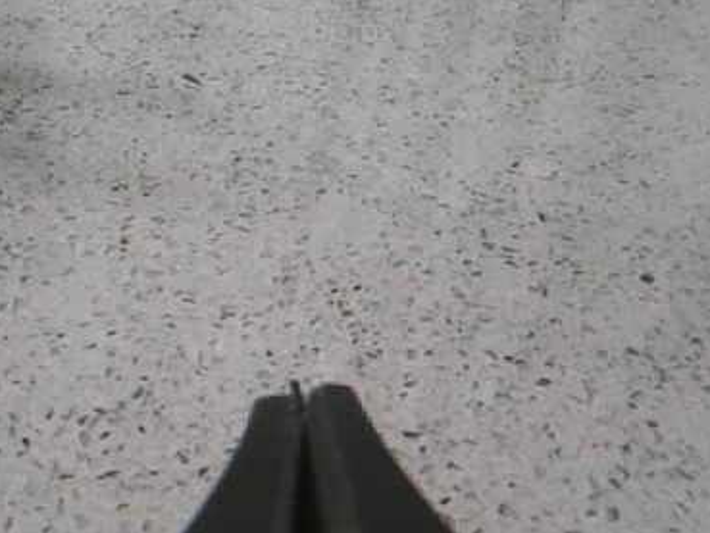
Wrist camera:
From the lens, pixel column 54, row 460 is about 6.3 inches away.
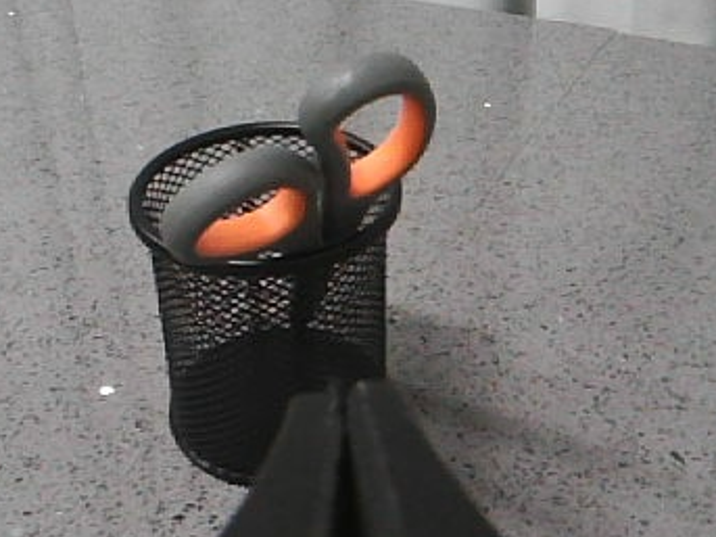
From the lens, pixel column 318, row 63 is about 25.3 inches away.
